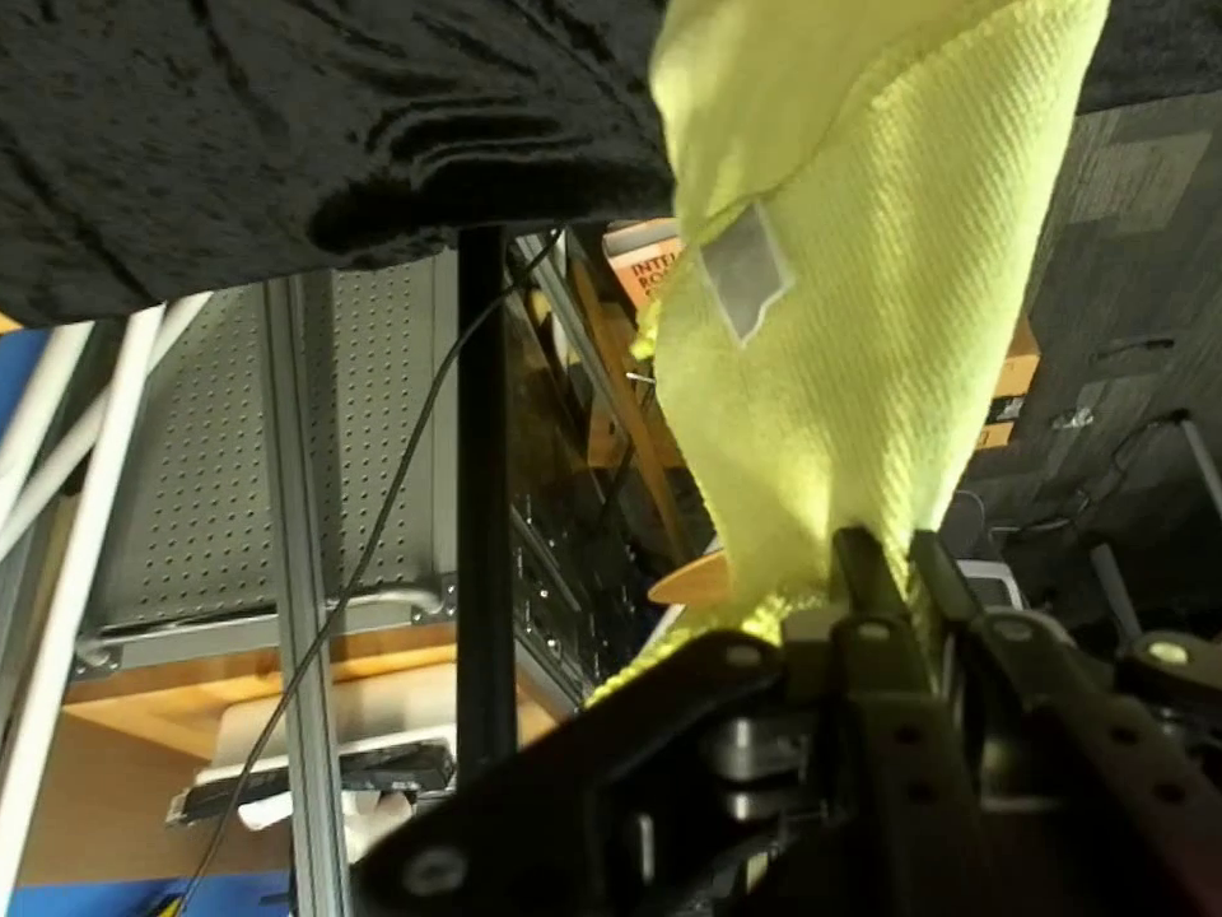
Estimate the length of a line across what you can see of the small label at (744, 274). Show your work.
Physical span ≈ 1.5 cm
Opposite edges: (712, 287), (780, 260)
Span in the image = √((780 - 712)² + (287 - 260)²) = 73 px
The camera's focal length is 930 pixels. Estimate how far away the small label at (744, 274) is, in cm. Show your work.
Distance = focal length · physical span / span in the image = 930 · 1.5 / 73 = 19.1 cm
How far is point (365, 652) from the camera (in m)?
1.128
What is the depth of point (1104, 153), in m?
1.912
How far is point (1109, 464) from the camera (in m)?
3.239
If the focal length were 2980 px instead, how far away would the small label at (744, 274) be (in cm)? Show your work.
Distance = focal length · physical span / span in the image = 2980 · 1.5 / 73 = 61.2 cm
